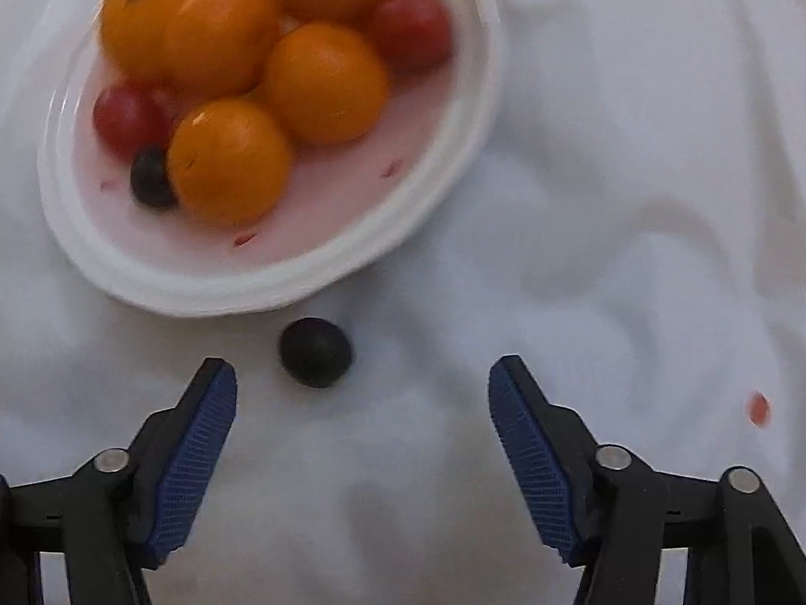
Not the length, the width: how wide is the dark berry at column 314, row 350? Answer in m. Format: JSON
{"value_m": 0.024}
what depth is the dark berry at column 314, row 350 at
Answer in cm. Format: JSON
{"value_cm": 14.6}
